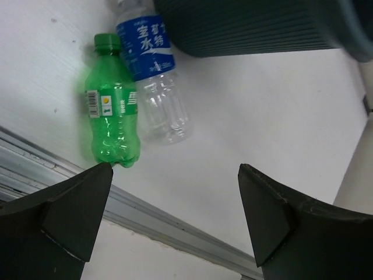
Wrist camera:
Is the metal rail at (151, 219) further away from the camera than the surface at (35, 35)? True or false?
true
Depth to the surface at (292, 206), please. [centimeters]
I'd estimate 7.9 centimeters.
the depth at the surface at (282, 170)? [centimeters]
Roughly 58.7 centimeters.
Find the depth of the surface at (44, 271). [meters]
It's roughly 0.081 meters from the lens.
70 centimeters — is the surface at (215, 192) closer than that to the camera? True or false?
true
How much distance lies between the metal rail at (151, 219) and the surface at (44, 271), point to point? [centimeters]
They're about 31.3 centimeters apart.
